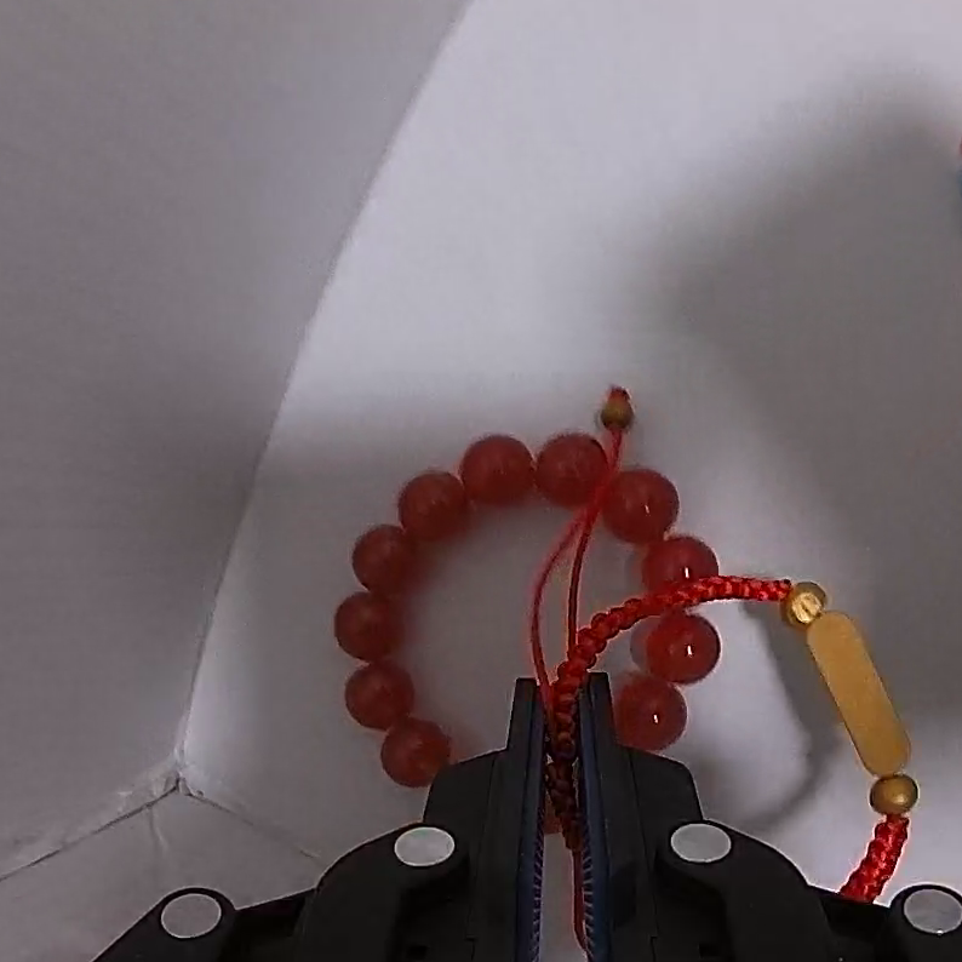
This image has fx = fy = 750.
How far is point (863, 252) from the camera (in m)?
0.137
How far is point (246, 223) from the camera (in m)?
0.117
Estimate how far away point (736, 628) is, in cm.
14.0
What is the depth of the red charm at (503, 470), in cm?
14.2
